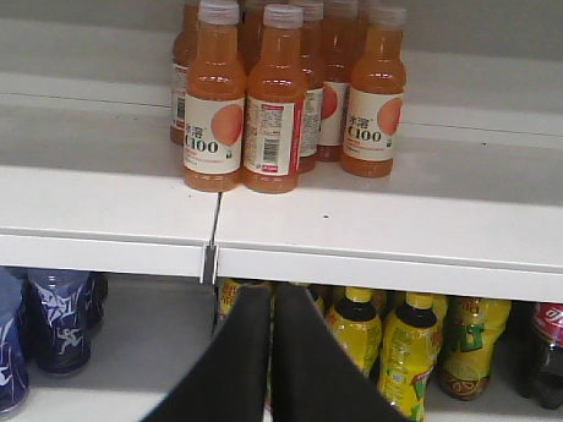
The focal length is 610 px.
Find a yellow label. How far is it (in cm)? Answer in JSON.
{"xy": [411, 347], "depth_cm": 67.9}
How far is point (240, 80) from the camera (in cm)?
61.9
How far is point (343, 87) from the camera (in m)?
0.717
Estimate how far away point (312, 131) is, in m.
0.703
